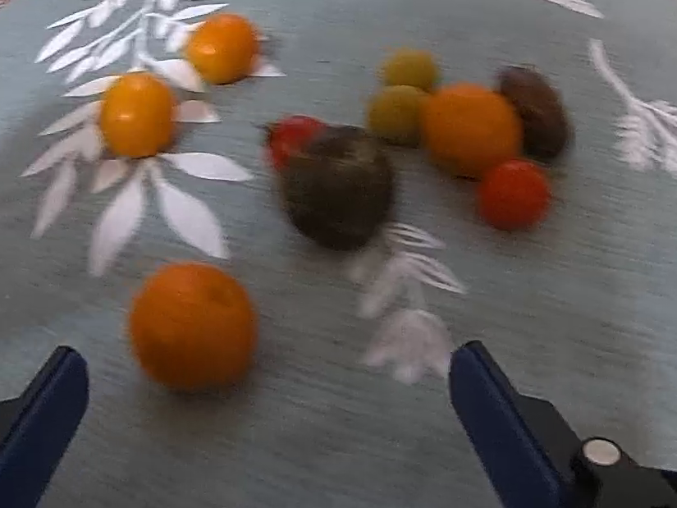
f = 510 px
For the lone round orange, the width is 0.038 m.
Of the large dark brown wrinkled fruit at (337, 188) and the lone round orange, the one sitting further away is the large dark brown wrinkled fruit.
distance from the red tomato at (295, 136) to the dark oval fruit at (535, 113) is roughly 0.098 m
